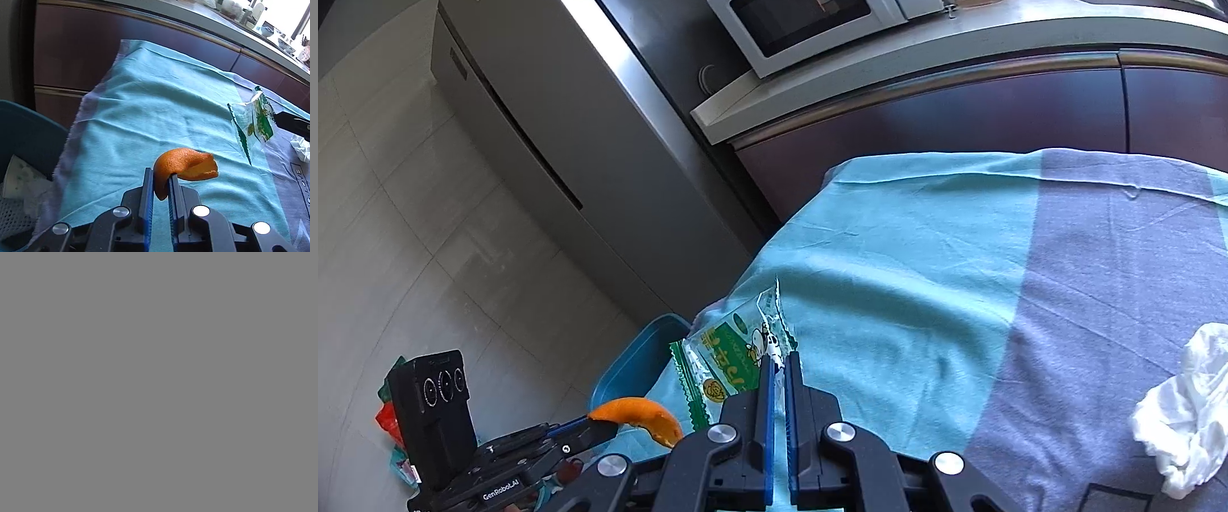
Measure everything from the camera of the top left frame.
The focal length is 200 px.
[INFO] depth diff the spot at pixel column 127, row 141 - the orange peel located at column 182, row 166: 8 cm.
[INFO] the teal cloth located at column 144, row 109 distance from viewpoint: 24 cm.
[INFO] camera depth of the spot at pixel column 196, row 183: 19 cm.
